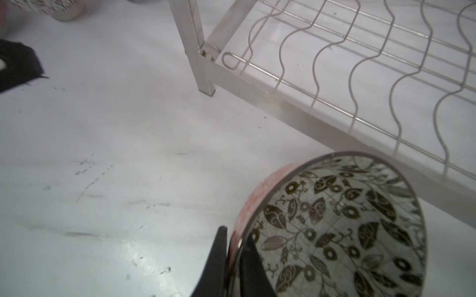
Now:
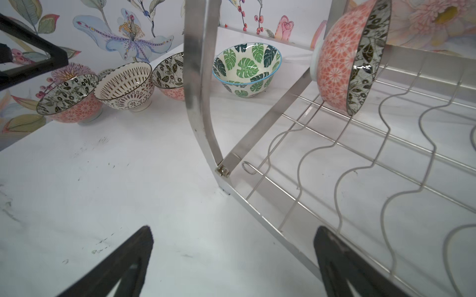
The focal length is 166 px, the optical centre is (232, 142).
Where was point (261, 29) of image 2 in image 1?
out of view
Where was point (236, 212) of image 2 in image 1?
[225, 103]
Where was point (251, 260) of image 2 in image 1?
[247, 137]
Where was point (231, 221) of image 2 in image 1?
[222, 112]
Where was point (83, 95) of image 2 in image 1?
out of view
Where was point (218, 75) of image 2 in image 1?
out of view
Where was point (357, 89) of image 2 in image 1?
out of view
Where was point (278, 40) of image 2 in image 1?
out of view
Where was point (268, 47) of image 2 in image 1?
out of view
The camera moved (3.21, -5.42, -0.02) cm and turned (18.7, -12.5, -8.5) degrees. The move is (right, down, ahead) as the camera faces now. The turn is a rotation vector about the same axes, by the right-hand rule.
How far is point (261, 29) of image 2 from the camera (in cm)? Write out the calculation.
Match in image 1: out of view, so can't triangulate
Depth by eye: about 48.6 cm
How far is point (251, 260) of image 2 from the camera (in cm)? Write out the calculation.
Match in image 1: (247, 137)
Lens distortion: small, but non-square pixels can throw off triangulation
Depth by eye: about 17.1 cm
